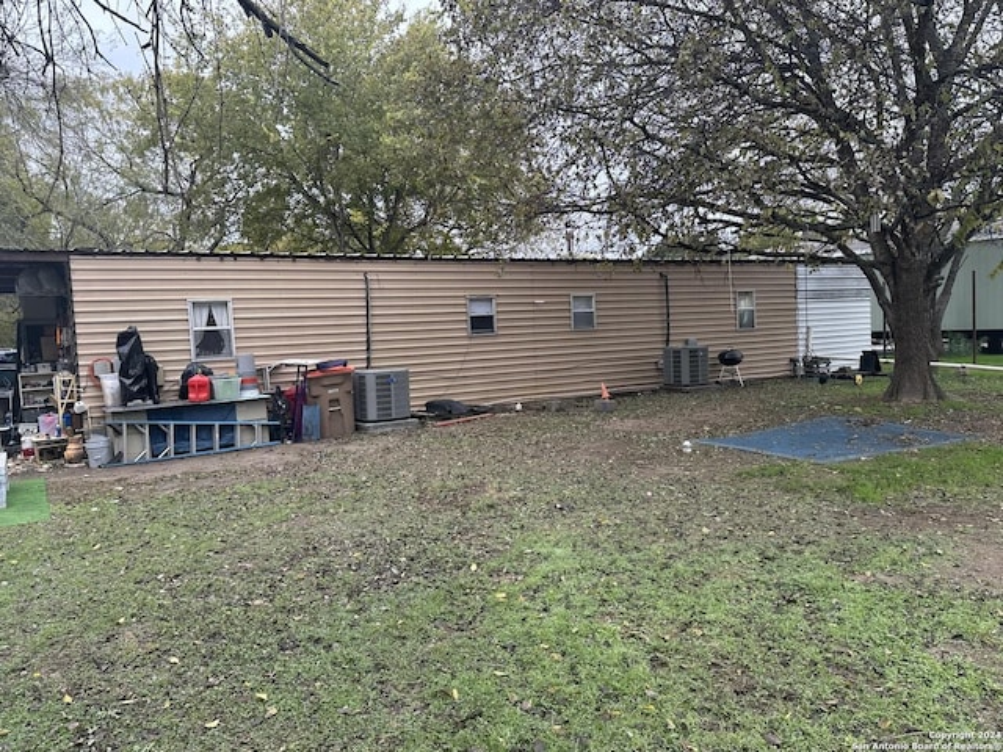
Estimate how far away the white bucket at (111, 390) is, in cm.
816.0
